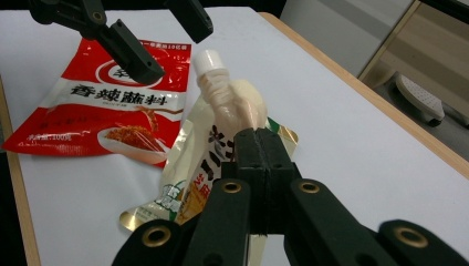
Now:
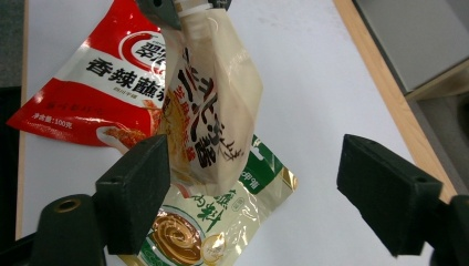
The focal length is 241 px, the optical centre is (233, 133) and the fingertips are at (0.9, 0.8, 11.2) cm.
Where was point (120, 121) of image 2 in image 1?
[118, 122]
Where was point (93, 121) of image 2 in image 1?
[92, 128]
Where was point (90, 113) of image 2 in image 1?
[87, 122]
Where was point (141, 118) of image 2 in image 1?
[137, 117]
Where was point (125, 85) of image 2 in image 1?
[112, 100]
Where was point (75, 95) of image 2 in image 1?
[67, 113]
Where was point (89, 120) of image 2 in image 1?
[87, 128]
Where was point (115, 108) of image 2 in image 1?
[110, 114]
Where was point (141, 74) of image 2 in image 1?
[124, 90]
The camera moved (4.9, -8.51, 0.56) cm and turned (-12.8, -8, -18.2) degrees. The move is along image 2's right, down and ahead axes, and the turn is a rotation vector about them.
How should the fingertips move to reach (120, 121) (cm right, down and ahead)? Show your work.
Match in image 1: (118, 122)
Lens distortion: small
With the camera's turn undone = (118, 122) rotated by (12.8, 8, 18.2) degrees = (169, 39)
Parallax in y = 39 - 121 = -82 px
Pixels from centre = 39 - 133 = -94 px
Depth = (focal length × move down - pixels from centre × move ahead) / parallax = (241 × (-8.51) - (-94) × 0.56) / (-82) = (-2050.91 - (-52.64)) / (-82) = -1998.27 / (-82) = 24.4 cm
Right of the camera ≈ -11.6 cm
Down from the camera ≈ -1.2 cm
From the fingertips = (right, down, depth) - fingertips = (-11.6, -1.2, 24.4) - (0.9, 0.8, 11.2) = (-12.5, -2.0, 13.2) cm
Is that point where the fingertips would close? no
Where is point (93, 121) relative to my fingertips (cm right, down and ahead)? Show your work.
Match in image 1: (92, 128)
Lens distortion: small
With the camera's turn undone = (92, 128) rotated by (12.8, 8, 18.2) degrees = (145, 38)
Parallax in y = 38 - 121 = -83 px
Pixels from centre = 38 - 133 = -95 px
Depth = (focal length × move down - pixels from centre × move ahead) / parallax = (241 × (-8.51) - (-95) × 0.56) / (-83) = (-2050.91 - (-53.2)) / (-83) = -1997.71 / (-83) = 24.1 cm
Right of the camera = (x - centre x) × depth / focal length = (93 - 233) × 24.1 / 241 = -14.0 cm
Down from the camera = (y - centre y) × depth / focal length = (121 - 133) × 24.1 / 241 = -1.2 cm
From the fingertips = (right, down, depth) - fingertips = (-14.0, -1.2, 24.1) - (0.9, 0.8, 11.2) = (-14.9, -2.0, 12.9) cm
Is that point where the fingertips would close? no
